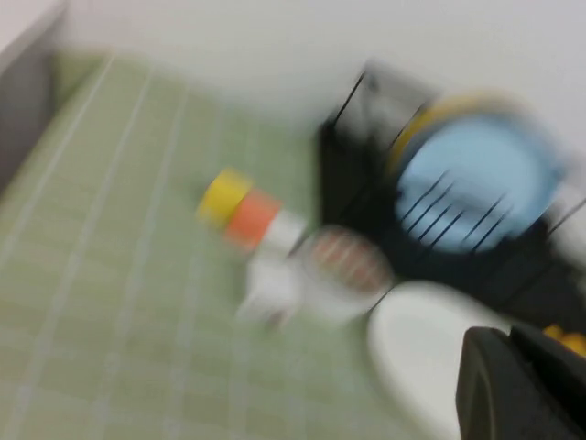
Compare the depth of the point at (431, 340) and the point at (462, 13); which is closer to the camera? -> the point at (431, 340)
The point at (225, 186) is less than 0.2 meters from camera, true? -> no
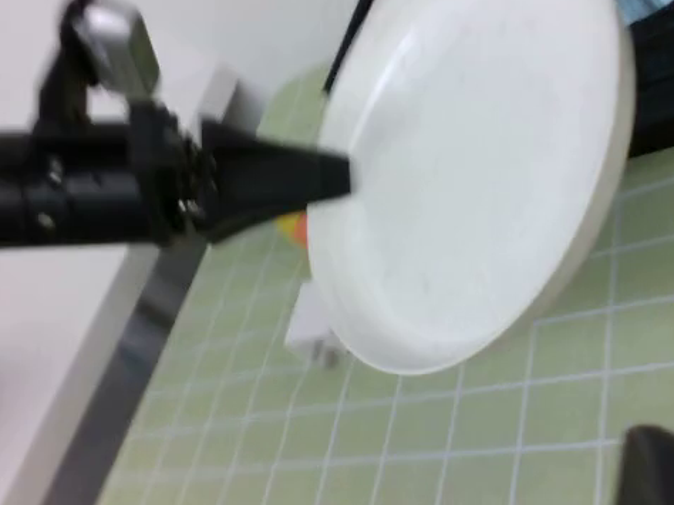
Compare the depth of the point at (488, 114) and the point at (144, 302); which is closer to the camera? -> the point at (488, 114)
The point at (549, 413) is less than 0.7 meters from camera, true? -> yes
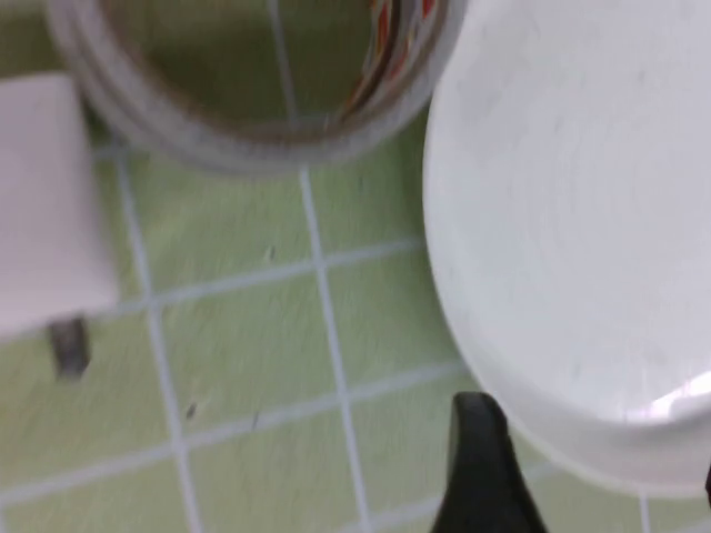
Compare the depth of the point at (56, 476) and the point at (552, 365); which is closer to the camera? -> the point at (56, 476)
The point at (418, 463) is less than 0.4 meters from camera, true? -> yes
